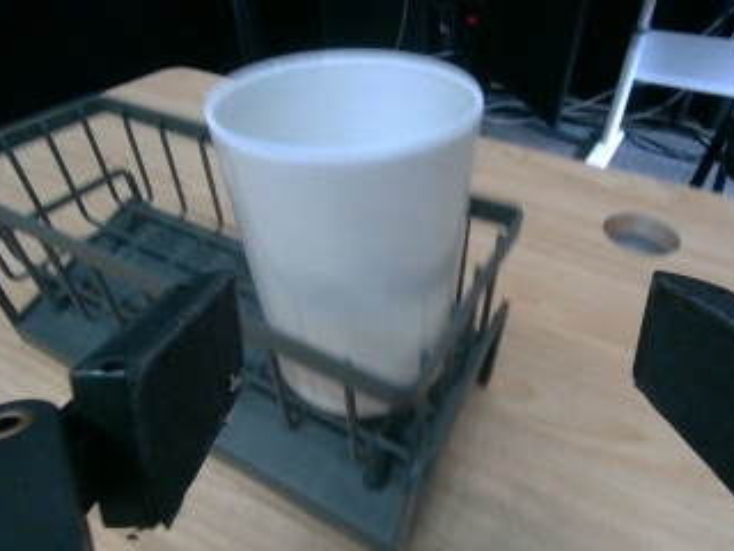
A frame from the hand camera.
Please tell me the depth of point [244, 86] as seen from the camera. Report lengths in centimetres. Answer in JSON.
=> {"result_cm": 14.9}
Distance from camera: which is greater, point [370, 125] or point [602, 336]? Answer in JSON.
=> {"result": "point [602, 336]"}
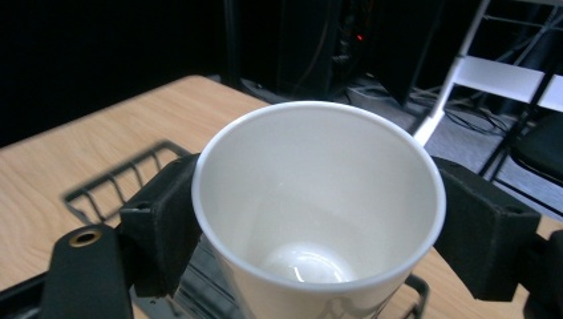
Please tell me the depth of point [412, 45] as seen from the camera. Report lengths in centimetres. Answer in JSON.
=> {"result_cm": 147.9}
Distance from camera: which is greater, point [402, 75] or point [542, 197]? Answer in JSON.
=> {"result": "point [402, 75]"}
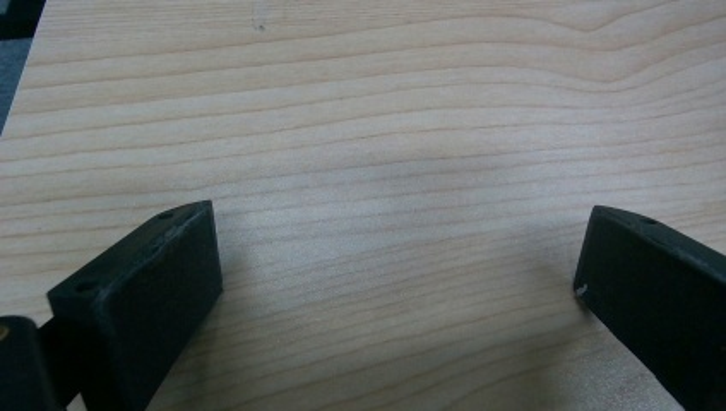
Please tell me the depth of point [601, 348] as seen from the camera. Report lengths in centimetres. Answer in JSON.
=> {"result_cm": 10.3}
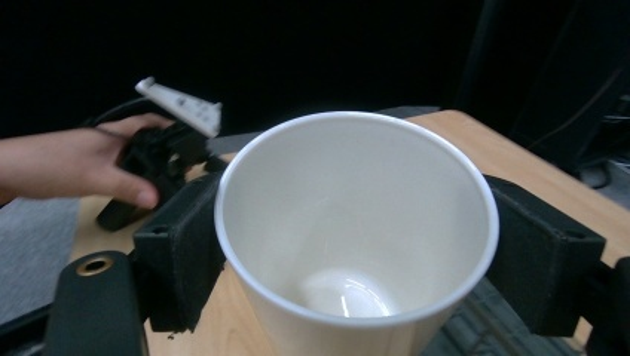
Please tell me the depth of point [343, 264] as seen from the camera. Report lengths in centimetres. Answer in JSON.
=> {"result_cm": 15.5}
